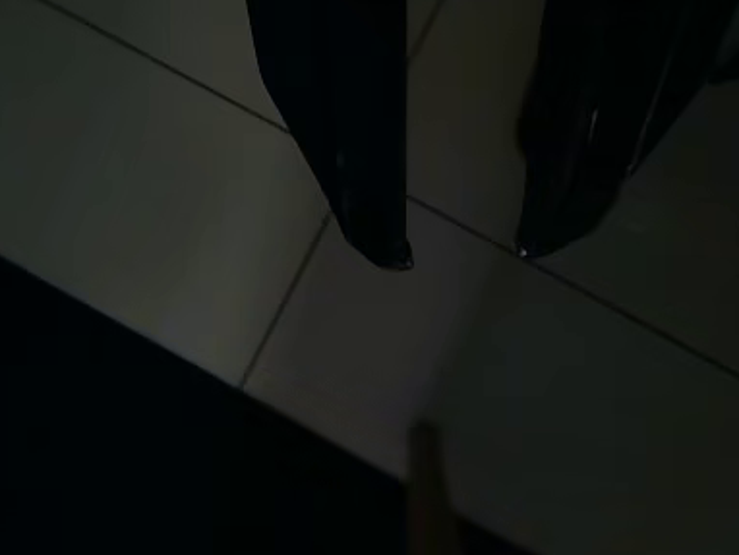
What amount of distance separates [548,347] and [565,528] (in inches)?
6.14

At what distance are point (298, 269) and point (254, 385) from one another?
0.108 m

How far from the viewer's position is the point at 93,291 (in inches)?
27.73

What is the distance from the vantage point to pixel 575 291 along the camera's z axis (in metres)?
0.656

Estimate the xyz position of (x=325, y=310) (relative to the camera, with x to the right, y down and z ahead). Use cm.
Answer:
(-3.7, 2.9, 68.1)

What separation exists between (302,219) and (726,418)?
40.1 cm

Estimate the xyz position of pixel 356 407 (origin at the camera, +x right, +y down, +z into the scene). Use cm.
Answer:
(-1.0, 11.2, 67.4)

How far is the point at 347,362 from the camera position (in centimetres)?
67.7

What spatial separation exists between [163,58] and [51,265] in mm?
208

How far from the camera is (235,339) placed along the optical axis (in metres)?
0.697

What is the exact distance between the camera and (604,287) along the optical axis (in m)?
0.651

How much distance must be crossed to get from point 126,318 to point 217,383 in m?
0.101

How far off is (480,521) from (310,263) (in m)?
0.265

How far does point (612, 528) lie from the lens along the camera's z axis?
64.9cm

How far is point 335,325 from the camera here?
680 millimetres

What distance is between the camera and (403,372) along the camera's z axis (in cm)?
67.1

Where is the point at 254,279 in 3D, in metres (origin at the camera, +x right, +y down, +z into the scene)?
(-0.101, 0.003, 0.698)

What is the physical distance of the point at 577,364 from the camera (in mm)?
657
